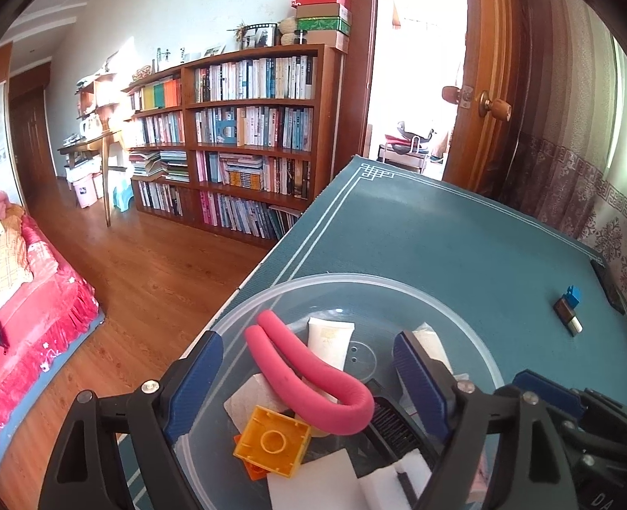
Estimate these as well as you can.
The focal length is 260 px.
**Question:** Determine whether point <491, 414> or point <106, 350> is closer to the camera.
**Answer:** point <491, 414>

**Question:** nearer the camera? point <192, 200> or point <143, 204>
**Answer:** point <192, 200>

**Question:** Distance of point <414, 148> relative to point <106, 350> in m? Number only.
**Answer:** 3.09

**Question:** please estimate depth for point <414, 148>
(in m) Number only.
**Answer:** 2.50

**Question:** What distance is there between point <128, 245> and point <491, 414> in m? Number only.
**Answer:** 1.86

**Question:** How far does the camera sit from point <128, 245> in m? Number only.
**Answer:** 1.38

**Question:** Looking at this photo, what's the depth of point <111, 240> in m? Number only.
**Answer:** 1.42

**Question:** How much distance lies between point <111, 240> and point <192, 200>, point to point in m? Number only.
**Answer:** 0.72

